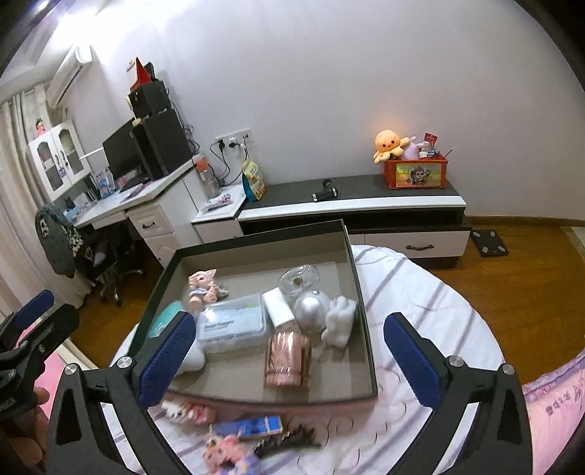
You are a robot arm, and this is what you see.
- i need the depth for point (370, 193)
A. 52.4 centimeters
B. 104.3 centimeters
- B
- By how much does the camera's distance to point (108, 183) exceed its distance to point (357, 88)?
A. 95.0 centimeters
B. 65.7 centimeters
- B
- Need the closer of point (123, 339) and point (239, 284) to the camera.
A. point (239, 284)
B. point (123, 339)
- A
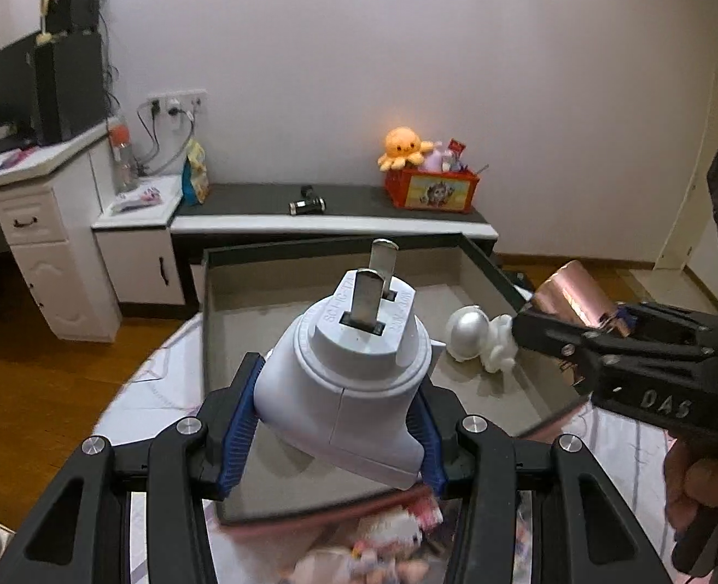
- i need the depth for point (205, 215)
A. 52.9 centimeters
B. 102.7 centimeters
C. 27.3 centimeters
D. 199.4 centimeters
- B
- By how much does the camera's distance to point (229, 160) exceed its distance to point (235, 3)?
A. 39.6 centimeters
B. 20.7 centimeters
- A
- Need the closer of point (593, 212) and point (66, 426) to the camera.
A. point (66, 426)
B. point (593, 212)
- A
